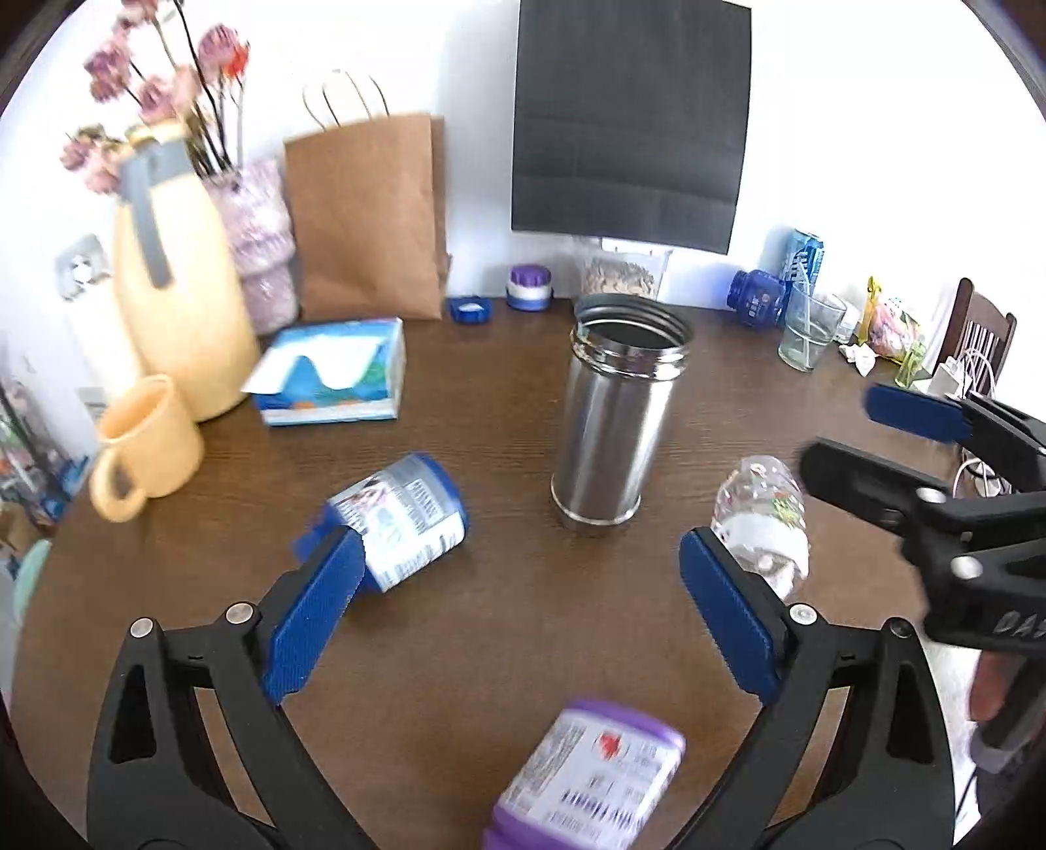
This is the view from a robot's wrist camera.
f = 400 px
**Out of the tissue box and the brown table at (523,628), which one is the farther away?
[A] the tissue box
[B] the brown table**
A

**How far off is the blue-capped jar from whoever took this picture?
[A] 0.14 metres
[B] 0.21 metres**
B

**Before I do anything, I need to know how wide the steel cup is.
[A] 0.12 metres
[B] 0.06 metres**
B

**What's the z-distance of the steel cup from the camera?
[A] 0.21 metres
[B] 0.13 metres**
A

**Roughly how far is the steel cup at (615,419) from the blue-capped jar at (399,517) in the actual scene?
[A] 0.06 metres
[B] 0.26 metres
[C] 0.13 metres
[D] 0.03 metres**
C

